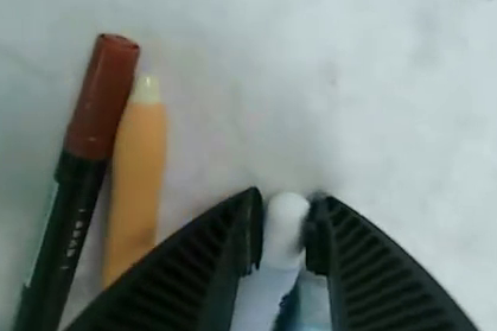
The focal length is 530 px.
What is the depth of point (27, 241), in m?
0.14
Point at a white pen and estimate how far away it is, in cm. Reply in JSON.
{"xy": [287, 223], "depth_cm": 13.3}
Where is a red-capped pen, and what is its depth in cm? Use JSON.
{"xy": [96, 102], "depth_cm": 12.0}
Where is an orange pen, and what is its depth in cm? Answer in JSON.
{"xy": [132, 179], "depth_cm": 12.6}
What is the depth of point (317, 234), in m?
0.12
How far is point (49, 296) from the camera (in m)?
0.14
